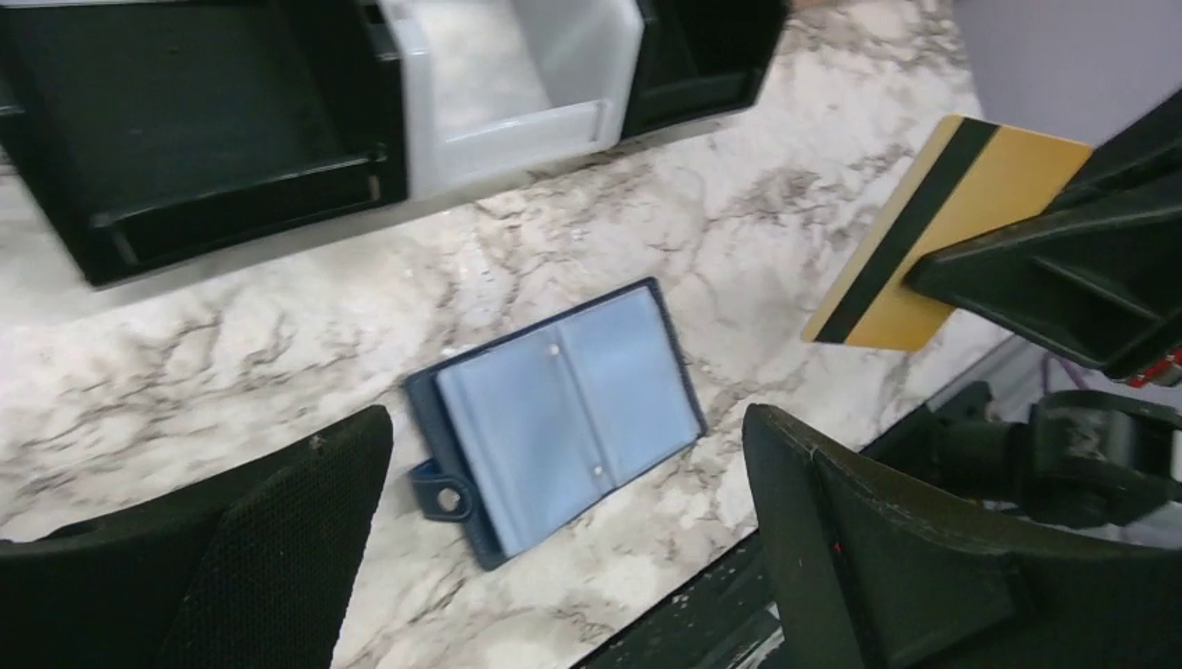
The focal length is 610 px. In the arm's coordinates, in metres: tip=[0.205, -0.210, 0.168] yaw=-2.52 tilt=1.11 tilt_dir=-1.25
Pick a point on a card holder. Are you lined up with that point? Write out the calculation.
Card holder: pixel (555, 411)
Where the gripper would land if lowered vertically: (405, 425)
Offset right in the image ≈ 0.074 m
Offset up in the image ≈ 0.007 m
Image right, in the arm's axes = (cos(yaw), sin(yaw)) = (cos(-2.52), sin(-2.52)) = (-0.813, -0.582)
Image up, in the arm's axes = (-sin(yaw), cos(yaw)) = (0.582, -0.813)
Move = offset right × image right + offset up × image up = 0.074 × (-0.813, -0.582) + 0.007 × (0.582, -0.813) = (-0.056, -0.049) m
Goal = tip + move = (0.205, -0.210) + (-0.056, -0.049) = (0.149, -0.259) m
Length of the move = √((-0.056)² + (-0.049)²) = 0.074 m
Lined up (within 0.02 m)? 0.074 ≥ 0.02, so no
